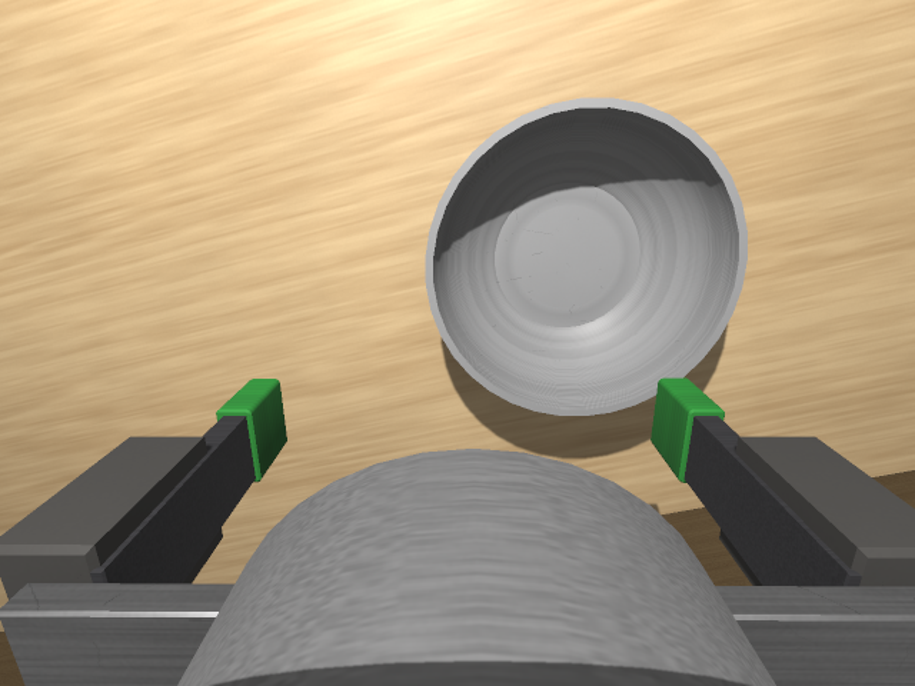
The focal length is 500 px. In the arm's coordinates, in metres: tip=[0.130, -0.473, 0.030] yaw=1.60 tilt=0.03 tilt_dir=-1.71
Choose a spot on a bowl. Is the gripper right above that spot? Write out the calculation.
Bowl: pixel (586, 256)
Spot straight below the gripper: (471, 339)
Offset right in the image ≈ 0.051 m
Offset up in the image ≈ 0.032 m
Image right, in the arm's axes = (cos(yaw), sin(yaw)) = (cos(1.60), sin(1.60)) = (-0.029, 1.000)
Image up, in the arm's axes = (-sin(yaw), cos(yaw)) = (-1.000, -0.029)
Move = offset right * image right + offset up * image up = 0.051 * (-0.029, 1.000) + 0.032 * (-1.000, -0.029) = (-0.033, 0.050) m
New position = tip + move = (0.130, -0.473) + (-0.033, 0.050) = (0.097, -0.423) m
Distance to move = sqrt((-0.033)^2 + 0.050^2) = 0.060 m
Lined up (within 0.02 m)? 0.060 >= 0.02, so no
